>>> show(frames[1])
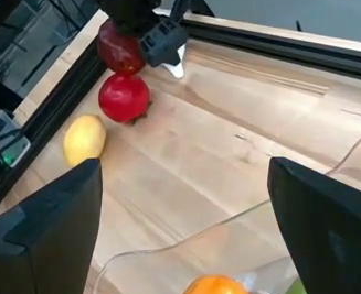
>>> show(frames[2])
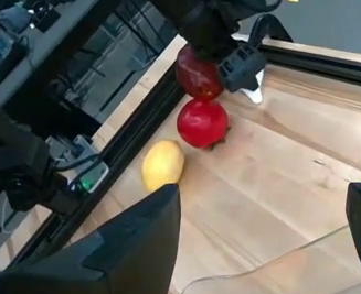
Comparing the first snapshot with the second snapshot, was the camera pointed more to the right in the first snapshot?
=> yes
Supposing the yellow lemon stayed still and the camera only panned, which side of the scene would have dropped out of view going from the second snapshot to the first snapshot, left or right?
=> left
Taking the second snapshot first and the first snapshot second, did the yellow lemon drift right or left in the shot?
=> left
